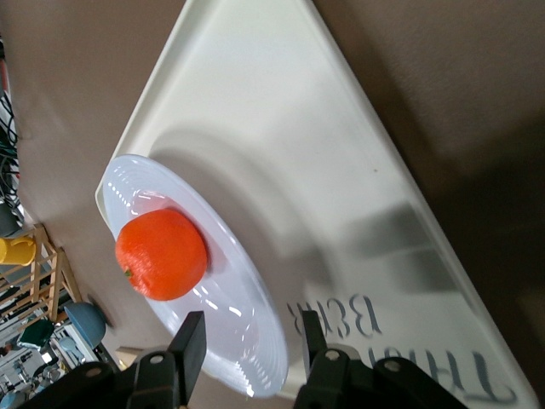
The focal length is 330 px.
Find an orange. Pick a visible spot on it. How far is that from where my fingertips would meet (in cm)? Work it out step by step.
Where the fingertips would meet: pixel (252, 325), depth ≈ 16.4 cm
Orange: pixel (162, 257), depth ≈ 24.4 cm
Forward = object depth - fingertip depth = 24.4 - 16.4 = 8.0 cm
Right of the fingertips ≈ -7.3 cm
Down from the fingertips ≈ -2.1 cm
Total distance = √(forward² + right² + down²) = √(8.0² + (-7.3)² + (-2.1)²) = 11.0 cm
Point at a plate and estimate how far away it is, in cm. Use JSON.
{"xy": [247, 354], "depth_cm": 28.6}
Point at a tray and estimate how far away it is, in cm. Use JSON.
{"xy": [254, 110], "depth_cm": 18.1}
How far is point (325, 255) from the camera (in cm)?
19.5
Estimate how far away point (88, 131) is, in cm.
36.3
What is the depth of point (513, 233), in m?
0.12
